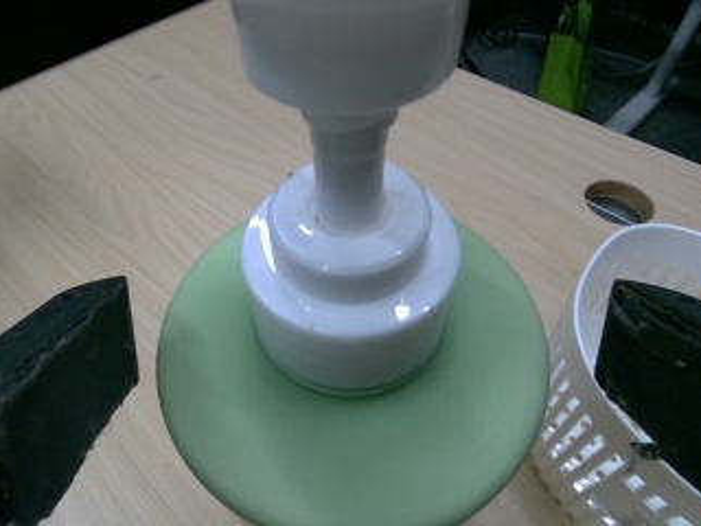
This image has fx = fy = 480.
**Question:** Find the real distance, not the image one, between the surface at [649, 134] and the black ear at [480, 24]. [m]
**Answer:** I can't tell, because I don't see any black ear.

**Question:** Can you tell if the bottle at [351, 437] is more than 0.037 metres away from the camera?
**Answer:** yes

